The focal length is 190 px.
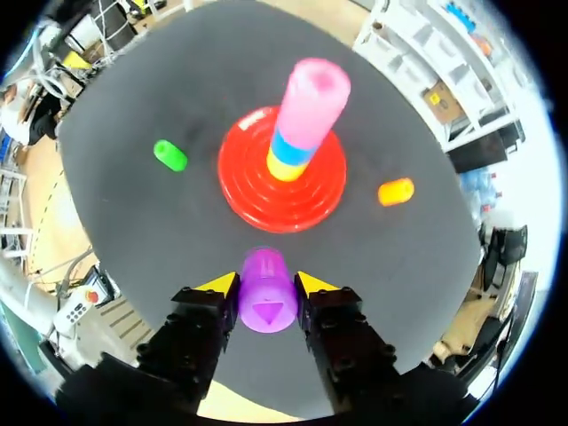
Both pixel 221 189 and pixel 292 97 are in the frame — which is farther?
pixel 221 189

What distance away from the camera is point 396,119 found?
279mm

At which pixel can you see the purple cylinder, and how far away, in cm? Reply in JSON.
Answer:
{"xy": [267, 303], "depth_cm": 7.7}

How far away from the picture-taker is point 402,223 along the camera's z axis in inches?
10.38

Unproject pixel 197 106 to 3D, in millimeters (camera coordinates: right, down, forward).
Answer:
(-120, -160, 249)

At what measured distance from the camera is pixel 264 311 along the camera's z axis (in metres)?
0.078

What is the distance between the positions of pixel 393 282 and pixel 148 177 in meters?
0.430

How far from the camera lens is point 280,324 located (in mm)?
80

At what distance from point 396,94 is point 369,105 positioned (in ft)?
0.348

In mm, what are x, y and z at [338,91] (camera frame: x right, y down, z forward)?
(36, -64, 85)

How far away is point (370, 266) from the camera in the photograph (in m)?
0.253

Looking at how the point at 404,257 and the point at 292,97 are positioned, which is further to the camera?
the point at 404,257

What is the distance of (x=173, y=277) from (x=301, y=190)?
0.703ft

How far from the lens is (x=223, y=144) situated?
22.9cm

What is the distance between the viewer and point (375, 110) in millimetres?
276

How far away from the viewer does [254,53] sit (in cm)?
26.4

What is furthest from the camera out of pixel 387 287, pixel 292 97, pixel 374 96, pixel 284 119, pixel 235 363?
pixel 374 96

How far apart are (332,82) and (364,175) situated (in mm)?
208
